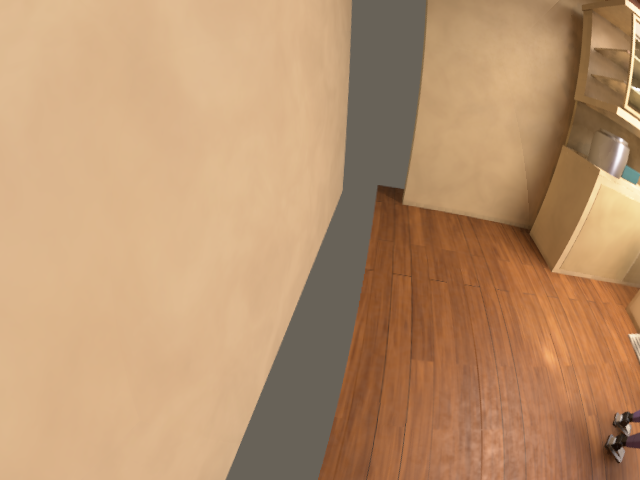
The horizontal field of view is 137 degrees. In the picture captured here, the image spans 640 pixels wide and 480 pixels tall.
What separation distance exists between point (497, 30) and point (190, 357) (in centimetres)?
274.4

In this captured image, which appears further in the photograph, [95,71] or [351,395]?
[351,395]

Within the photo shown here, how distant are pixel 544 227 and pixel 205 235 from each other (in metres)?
2.743

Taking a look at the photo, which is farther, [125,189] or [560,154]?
[560,154]

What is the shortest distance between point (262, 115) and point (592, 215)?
2409 millimetres

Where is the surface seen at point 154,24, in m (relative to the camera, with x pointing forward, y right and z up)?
(0.257, -0.254, 0.330)

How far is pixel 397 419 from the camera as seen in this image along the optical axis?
964 mm

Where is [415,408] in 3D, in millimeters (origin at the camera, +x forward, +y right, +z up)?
(1000, 437, -771)

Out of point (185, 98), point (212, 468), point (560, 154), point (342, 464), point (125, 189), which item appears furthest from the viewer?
point (560, 154)

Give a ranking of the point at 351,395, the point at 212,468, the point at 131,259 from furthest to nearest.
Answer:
the point at 351,395, the point at 212,468, the point at 131,259

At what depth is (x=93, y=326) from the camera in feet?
0.891

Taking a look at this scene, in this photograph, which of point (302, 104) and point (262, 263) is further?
point (302, 104)

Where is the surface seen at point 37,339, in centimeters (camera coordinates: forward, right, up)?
(17.5, -34.2, -12.1)

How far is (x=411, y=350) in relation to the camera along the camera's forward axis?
126.1 centimetres

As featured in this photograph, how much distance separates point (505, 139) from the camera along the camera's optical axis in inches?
73.17

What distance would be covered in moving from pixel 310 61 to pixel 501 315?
180.9 cm

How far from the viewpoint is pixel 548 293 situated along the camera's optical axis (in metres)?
1.519

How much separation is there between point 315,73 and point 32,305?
4.292 feet

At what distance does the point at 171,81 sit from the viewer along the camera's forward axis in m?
0.343

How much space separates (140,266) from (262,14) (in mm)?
691

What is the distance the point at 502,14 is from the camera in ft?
4.040

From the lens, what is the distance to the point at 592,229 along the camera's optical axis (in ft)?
4.499

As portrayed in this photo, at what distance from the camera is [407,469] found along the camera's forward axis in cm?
76.8
